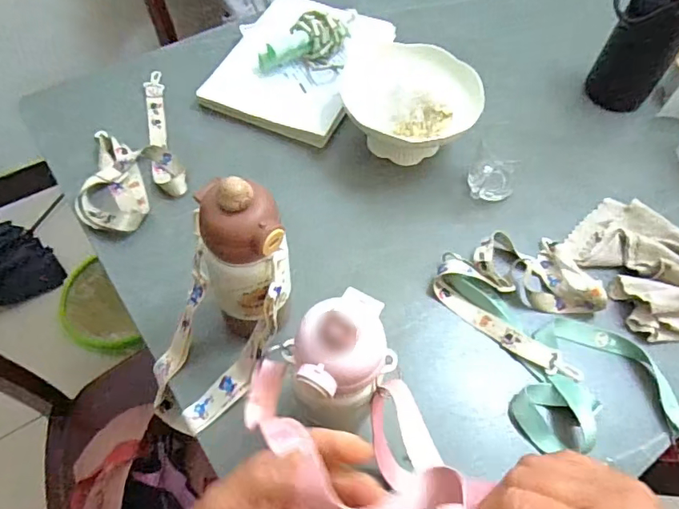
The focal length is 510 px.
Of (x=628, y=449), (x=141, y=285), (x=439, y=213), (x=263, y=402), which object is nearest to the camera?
(x=263, y=402)

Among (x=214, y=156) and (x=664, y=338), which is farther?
(x=214, y=156)

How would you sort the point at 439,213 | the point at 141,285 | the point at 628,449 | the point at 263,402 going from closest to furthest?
the point at 263,402
the point at 628,449
the point at 141,285
the point at 439,213

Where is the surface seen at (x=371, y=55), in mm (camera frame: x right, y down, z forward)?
(44, -272, 693)

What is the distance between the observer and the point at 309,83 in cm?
77.6

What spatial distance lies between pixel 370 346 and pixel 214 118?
514 millimetres

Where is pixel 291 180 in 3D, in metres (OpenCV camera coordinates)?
(-0.066, -0.101, 0.691)

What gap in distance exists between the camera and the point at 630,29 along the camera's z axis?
72.6 cm

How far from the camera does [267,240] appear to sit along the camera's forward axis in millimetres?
424

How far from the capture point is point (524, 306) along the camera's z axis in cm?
62.0

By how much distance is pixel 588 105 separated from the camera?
816 mm

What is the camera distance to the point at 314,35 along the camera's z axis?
0.760 m

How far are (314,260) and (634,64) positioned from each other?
0.565 metres

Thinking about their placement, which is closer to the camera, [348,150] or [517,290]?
[517,290]

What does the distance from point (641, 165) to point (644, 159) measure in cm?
1.1

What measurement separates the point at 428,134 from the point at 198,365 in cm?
40.6

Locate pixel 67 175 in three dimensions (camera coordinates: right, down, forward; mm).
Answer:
(-375, -109, 700)

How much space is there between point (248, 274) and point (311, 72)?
0.437m

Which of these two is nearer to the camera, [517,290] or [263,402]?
[263,402]

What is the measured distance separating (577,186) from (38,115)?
0.782m

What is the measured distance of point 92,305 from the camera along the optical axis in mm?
1211

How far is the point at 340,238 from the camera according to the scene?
0.649 meters

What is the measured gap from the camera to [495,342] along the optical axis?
595 mm
